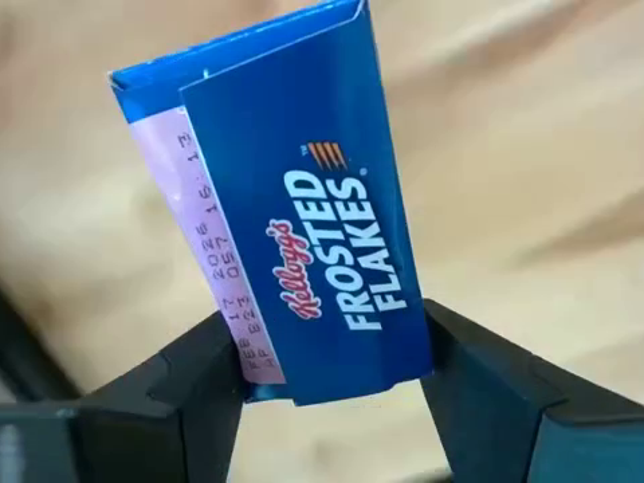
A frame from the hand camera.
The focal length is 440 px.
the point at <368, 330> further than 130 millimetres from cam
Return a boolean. False
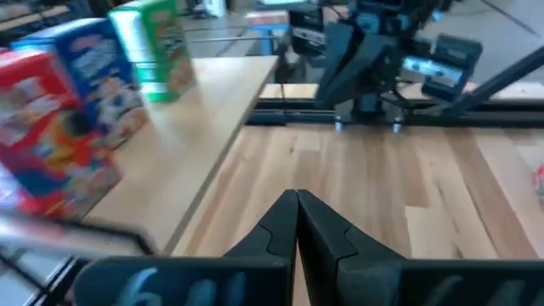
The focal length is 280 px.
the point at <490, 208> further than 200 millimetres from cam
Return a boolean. True
